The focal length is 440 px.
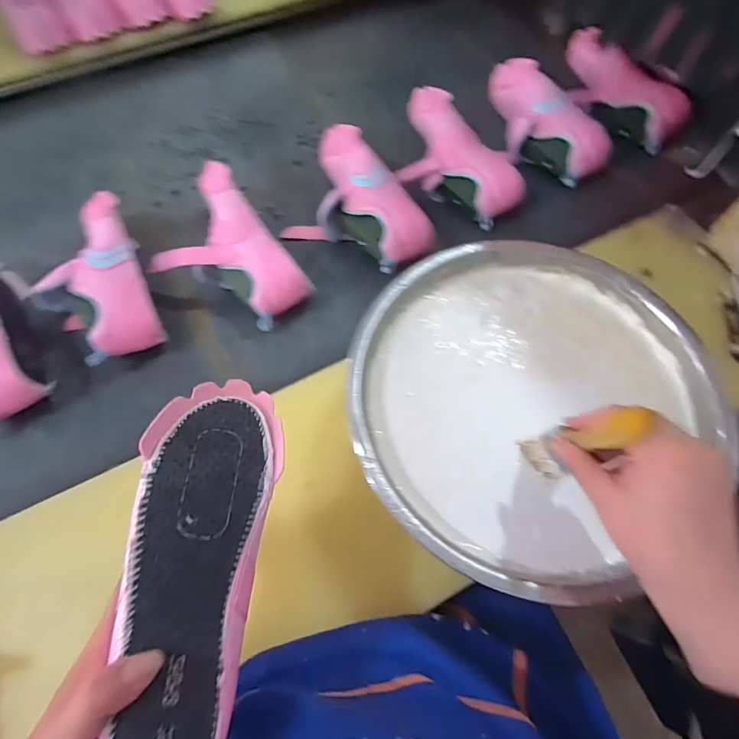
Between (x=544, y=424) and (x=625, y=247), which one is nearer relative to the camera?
(x=544, y=424)

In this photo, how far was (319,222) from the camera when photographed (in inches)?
23.80

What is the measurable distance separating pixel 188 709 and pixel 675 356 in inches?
19.15

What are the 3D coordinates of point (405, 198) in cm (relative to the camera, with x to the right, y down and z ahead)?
(5.0, -23.6, 60.1)

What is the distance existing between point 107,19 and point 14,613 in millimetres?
972

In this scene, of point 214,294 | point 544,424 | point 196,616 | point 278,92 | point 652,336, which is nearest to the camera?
point 196,616

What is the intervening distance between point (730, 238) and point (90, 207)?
0.833 metres

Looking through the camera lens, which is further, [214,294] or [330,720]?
[214,294]

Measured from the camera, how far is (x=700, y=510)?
0.809ft

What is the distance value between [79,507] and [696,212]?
36.73 inches

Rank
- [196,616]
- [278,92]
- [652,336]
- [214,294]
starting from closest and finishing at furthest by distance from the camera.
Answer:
[196,616]
[652,336]
[214,294]
[278,92]

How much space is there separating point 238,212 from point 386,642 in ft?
1.705

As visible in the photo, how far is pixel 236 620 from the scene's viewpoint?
10.71 inches

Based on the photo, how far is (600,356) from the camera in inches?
17.37

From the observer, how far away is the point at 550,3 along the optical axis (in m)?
0.599

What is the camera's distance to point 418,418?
1.351 ft

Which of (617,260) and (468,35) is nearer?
(617,260)

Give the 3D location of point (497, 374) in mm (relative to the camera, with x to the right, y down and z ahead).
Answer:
(125, 5, 426)

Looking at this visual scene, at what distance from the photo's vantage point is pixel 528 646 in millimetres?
377

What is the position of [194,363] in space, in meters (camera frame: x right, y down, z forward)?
(-0.226, -0.007, 0.563)

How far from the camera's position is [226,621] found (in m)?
0.265

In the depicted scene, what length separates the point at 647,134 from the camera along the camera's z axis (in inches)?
28.82

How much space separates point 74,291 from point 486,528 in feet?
1.753
